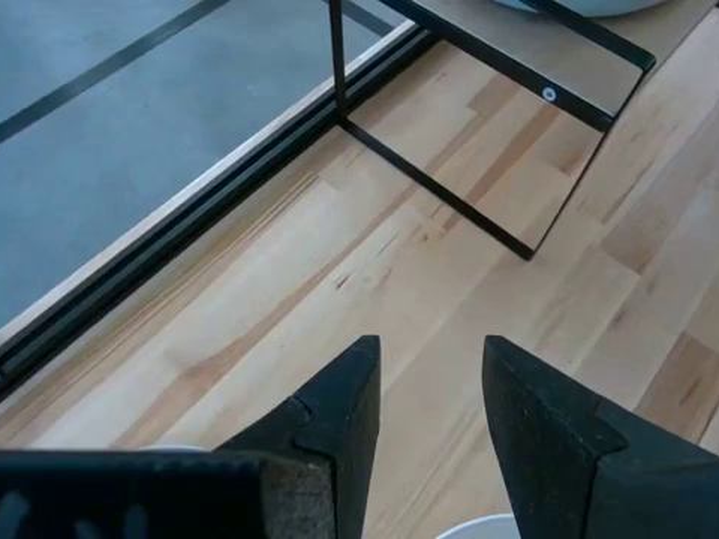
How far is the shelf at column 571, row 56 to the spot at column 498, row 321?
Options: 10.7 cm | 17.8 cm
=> 17.8 cm
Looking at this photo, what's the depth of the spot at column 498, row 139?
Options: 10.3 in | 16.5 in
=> 16.5 in
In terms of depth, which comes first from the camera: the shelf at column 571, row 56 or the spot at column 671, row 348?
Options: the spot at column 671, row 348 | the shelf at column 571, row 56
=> the shelf at column 571, row 56
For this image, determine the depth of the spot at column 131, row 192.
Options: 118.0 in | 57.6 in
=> 57.6 in
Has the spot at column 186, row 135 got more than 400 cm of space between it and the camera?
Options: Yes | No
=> No
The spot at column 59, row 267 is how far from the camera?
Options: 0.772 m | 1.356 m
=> 1.356 m
